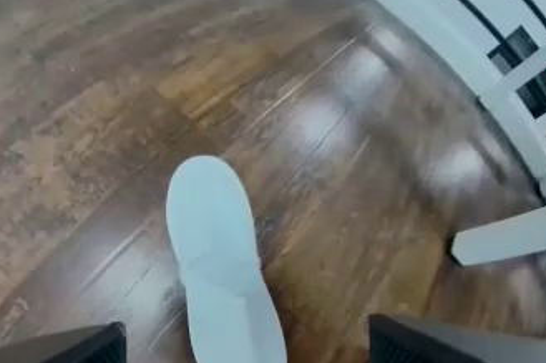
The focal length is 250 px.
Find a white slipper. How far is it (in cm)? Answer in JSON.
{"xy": [233, 324], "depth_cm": 29.3}
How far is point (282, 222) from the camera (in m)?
0.368
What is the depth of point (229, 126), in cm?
39.8
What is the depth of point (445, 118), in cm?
61.0
